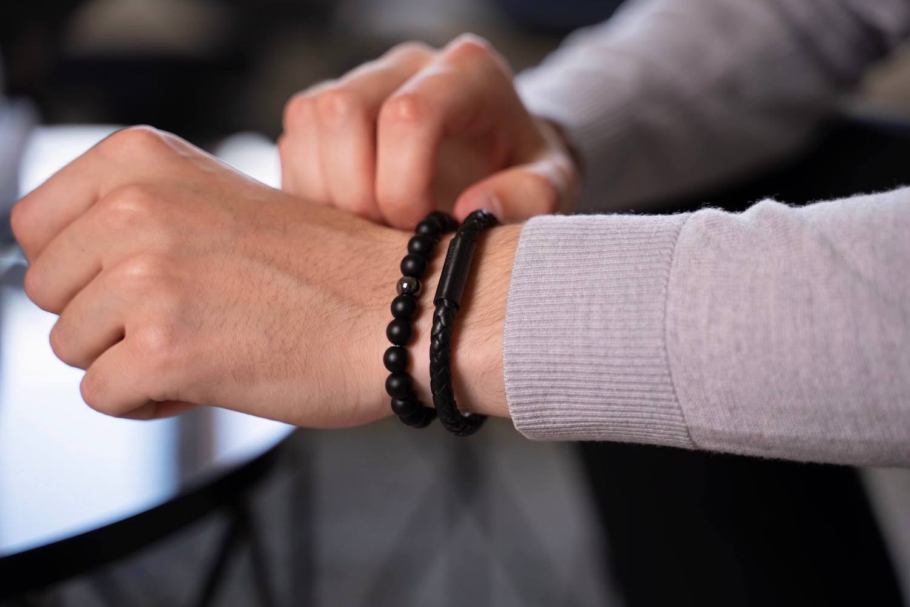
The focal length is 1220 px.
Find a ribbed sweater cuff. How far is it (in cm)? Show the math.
Pixel: (593, 329)
Edges: (589, 217), (595, 439)
Apparent size = sqrt((595 - 589)^2 + (439 - 217)^2) = 222 px
Real size ≈ 6.9 cm
Depth = focal length * real size / apparent size = 1220 * 6.9 / 222 = 37.9 cm
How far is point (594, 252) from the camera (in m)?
0.389
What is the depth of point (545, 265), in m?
0.389
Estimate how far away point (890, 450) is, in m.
0.353
